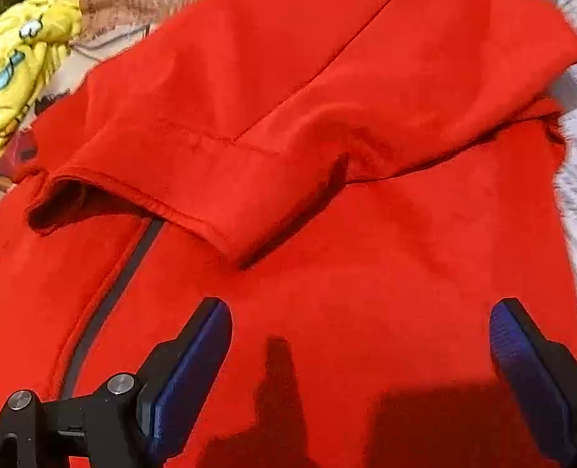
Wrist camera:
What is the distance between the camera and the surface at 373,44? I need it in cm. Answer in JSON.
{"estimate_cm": 20.7}
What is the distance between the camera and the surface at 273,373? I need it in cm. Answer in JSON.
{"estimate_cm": 14.0}
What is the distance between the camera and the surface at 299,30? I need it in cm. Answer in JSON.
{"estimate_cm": 22.2}
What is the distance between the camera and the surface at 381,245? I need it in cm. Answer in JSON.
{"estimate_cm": 15.8}
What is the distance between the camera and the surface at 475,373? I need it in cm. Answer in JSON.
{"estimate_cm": 11.9}
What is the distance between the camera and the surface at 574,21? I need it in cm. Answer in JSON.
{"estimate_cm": 24.0}
